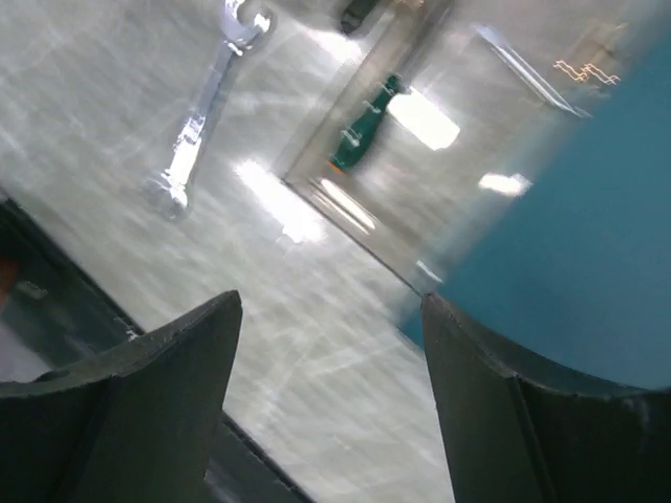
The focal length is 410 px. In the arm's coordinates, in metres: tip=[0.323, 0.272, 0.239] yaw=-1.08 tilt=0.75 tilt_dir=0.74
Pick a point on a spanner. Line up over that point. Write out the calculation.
Spanner: at (166, 191)
Going straight down, the gripper lands at: (397, 233)
Gap right in the image ~ -0.231 m
Gap up in the image ~ 0.036 m
Image right, in the arm's axes = (cos(yaw), sin(yaw)) = (cos(-1.08), sin(-1.08)) = (0.471, -0.882)
Image up, in the arm's axes = (-sin(yaw), cos(yaw)) = (0.882, 0.471)
Move = gap right * image right + gap up * image up = -0.231 * (0.471, -0.882) + 0.036 * (0.882, 0.471) = (-0.077, 0.221) m
New position = tip + move = (0.323, 0.272) + (-0.077, 0.221) = (0.246, 0.493) m
Length of the move = sqrt((-0.077)**2 + 0.221**2) = 0.234 m
Lined up before the move (within 0.02 m)? 0.234 >= 0.02, so no
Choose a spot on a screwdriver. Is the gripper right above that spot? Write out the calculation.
Screwdriver: at (358, 136)
Going straight down, the gripper lands at: (397, 233)
Gap right in the image ~ -0.035 m
Gap up in the image ~ 0.083 m
Image right, in the arm's axes = (cos(yaw), sin(yaw)) = (cos(-1.08), sin(-1.08)) = (0.471, -0.882)
Image up, in the arm's axes = (-sin(yaw), cos(yaw)) = (0.882, 0.471)
Move = gap right * image right + gap up * image up = -0.035 * (0.471, -0.882) + 0.083 * (0.882, 0.471) = (0.057, 0.070) m
New position = tip + move = (0.323, 0.272) + (0.057, 0.070) = (0.380, 0.342) m
Length of the move = sqrt(0.057**2 + 0.070**2) = 0.090 m
Lined up (within 0.02 m)? 0.090 >= 0.02, so no
